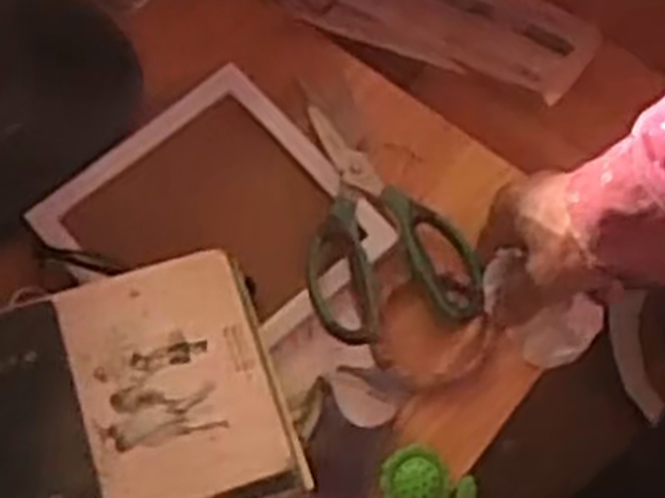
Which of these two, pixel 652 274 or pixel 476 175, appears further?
pixel 476 175

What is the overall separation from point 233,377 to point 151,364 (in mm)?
46

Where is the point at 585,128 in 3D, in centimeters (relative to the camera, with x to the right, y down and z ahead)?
(21.0, -9.9, 91.2)

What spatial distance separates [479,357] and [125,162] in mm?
268

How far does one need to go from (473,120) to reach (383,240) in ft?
0.774

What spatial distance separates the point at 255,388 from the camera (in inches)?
24.33

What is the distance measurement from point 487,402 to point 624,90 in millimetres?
331

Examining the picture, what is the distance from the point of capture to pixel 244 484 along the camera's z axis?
1.967 feet

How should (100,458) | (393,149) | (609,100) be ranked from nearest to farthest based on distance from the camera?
(100,458) → (393,149) → (609,100)

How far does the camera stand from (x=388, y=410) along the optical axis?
0.698 meters

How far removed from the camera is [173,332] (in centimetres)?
63.0

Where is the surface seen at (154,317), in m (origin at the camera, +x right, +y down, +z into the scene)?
(-0.101, 0.039, 0.633)

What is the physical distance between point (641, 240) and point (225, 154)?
0.978 feet

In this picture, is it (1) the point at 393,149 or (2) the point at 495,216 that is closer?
(2) the point at 495,216

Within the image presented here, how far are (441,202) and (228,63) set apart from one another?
0.573ft

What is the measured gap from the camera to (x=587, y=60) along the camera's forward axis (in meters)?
0.923

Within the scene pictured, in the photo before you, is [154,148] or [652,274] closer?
[652,274]

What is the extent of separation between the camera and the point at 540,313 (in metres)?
0.689

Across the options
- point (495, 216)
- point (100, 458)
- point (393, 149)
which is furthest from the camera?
point (393, 149)

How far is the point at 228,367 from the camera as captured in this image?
0.623 m

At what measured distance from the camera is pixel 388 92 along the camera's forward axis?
777 mm

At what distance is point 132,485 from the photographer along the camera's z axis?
59.3cm

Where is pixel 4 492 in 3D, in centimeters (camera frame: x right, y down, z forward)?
(-17.0, 12.6, 58.4)
